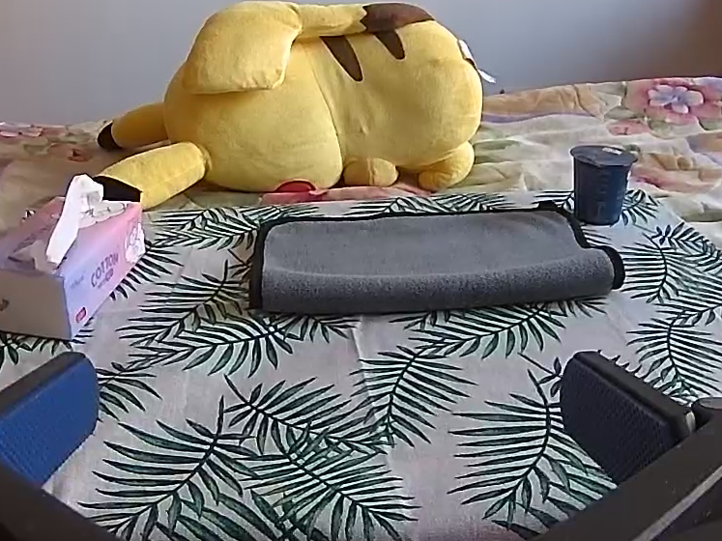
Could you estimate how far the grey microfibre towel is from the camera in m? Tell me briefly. Depth: 0.575 meters.
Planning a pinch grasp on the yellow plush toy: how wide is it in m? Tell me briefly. Around 0.207 meters, I'd say.
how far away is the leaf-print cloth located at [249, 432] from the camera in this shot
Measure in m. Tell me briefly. 0.392 meters.
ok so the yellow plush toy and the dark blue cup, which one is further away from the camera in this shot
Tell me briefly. Farther: the yellow plush toy
